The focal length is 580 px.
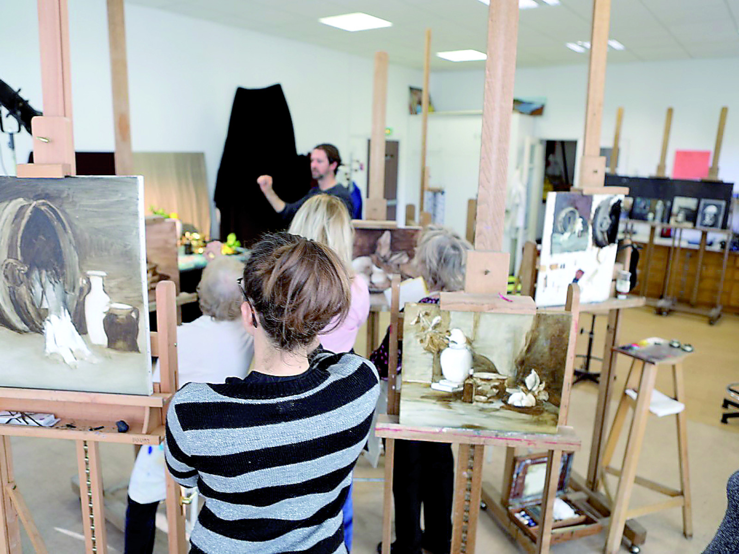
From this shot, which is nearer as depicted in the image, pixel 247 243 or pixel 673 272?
pixel 247 243

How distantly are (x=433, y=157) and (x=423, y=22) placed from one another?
2.83m

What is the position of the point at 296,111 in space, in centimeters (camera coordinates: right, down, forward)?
(-72, -165, 572)

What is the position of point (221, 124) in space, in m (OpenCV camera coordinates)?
(-1.27, -1.32, 4.98)

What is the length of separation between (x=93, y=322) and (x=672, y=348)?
2056 mm

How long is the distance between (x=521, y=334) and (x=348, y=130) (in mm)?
5218

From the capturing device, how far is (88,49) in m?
3.93

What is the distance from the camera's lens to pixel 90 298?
1.47 metres

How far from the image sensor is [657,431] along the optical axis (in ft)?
10.6

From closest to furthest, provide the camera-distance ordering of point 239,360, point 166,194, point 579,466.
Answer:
point 239,360 < point 579,466 < point 166,194

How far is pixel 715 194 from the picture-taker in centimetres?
541

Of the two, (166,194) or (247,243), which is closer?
(247,243)

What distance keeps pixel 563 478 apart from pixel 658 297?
15.0ft

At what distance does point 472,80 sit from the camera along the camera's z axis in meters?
7.56

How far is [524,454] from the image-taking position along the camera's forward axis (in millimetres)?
2748

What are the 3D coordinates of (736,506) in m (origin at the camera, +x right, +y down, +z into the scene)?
(0.47, 0.29, 0.73)

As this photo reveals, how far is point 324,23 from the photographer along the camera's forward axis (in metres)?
4.79

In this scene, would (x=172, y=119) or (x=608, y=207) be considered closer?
(x=608, y=207)

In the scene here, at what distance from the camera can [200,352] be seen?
1.69 metres

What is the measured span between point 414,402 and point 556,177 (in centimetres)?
644

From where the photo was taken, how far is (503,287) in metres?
1.59

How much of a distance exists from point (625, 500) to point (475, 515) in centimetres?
90

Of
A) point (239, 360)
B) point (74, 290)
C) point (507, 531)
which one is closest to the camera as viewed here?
point (74, 290)
